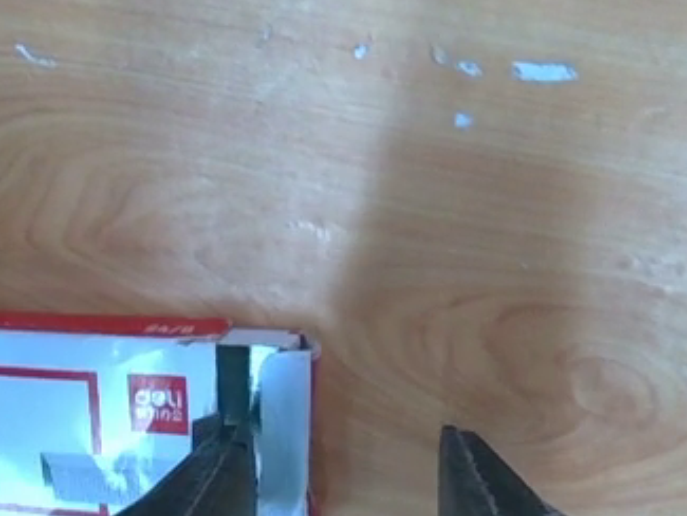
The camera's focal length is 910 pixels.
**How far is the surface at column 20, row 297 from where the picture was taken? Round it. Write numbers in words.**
sixteen centimetres

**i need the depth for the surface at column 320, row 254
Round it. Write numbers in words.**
fifteen centimetres

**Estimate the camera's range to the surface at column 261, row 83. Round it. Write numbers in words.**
fourteen centimetres

